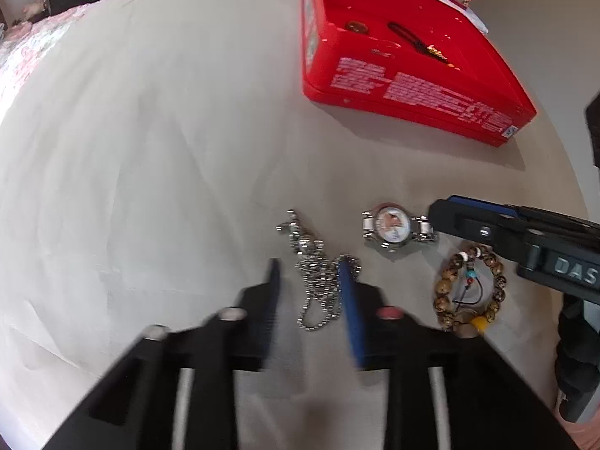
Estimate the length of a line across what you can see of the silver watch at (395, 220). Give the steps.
Real span: about 2.9 cm
Edges: (391, 202), (402, 246)
Span in pixels = sqrt((402 - 391)^2 + (246 - 202)^2) = 45 px
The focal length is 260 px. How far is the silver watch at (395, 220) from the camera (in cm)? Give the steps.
Depth = focal length * real span / span in pixels = 260 * 2.9 / 45 = 16.8 cm
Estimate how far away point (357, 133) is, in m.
0.189
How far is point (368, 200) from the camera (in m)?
0.168
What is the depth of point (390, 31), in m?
0.289
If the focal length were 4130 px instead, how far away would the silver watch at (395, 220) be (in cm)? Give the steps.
Depth = focal length * real span / span in pixels = 4130 * 2.9 / 45 = 266.2 cm
